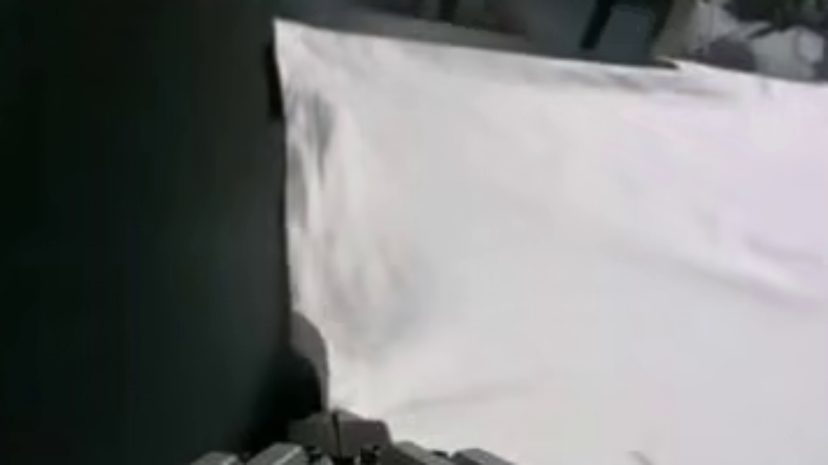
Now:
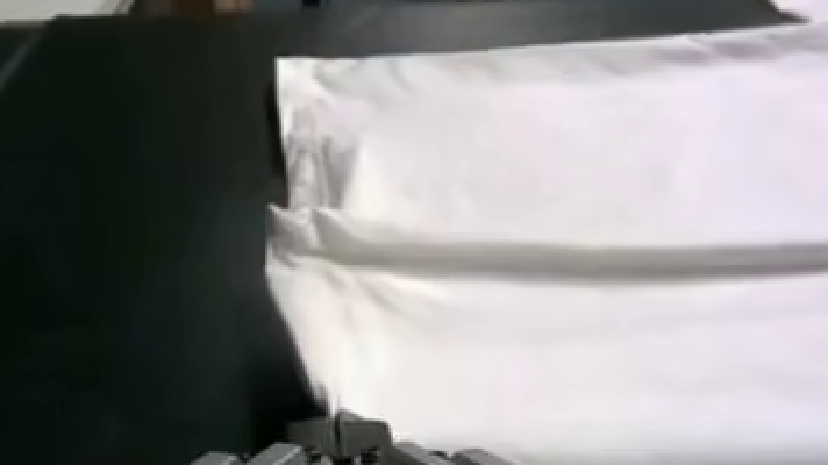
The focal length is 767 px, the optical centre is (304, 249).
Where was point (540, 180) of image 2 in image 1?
[434, 187]
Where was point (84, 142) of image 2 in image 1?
[55, 81]
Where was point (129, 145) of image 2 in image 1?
[95, 90]
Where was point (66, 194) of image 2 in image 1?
[35, 124]
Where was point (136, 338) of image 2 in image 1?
[85, 258]
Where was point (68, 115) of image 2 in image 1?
[42, 51]
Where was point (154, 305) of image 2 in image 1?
[103, 234]
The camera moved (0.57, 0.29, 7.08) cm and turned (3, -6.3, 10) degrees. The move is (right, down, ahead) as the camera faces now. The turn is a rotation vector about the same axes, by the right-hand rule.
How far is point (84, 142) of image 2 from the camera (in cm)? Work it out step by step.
In image 1: (55, 81)
Lens distortion: small
Corrected for the turn = (55, 81) rotated by (-3, 6.3, -10) degrees = (126, 164)
Disparity in x = 126 - 84 = 42 px
Pixels from centre = 126 - 304 = -178 px
Depth = (focal length * move right - pixels from centre * move ahead) / disparity = (767 * 0.57 - (-178) * 7.08) / 42 = (437.19 - (-1260.24)) / 42 = 1697.43 / 42 = 40.4 cm
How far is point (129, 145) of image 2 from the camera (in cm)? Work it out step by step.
In image 1: (95, 90)
Lens distortion: small
Corrected for the turn = (95, 90) rotated by (-3, 6.3, -10) degrees = (164, 165)
Disparity in x = 164 - 129 = 35 px
Pixels from centre = 164 - 304 = -140 px
Depth = (focal length * move right - pixels from centre * move ahead) / disparity = (767 * 0.57 - (-140) * 7.08) / 35 = (437.19 - (-991.2)) / 35 = 1428.39 / 35 = 40.8 cm
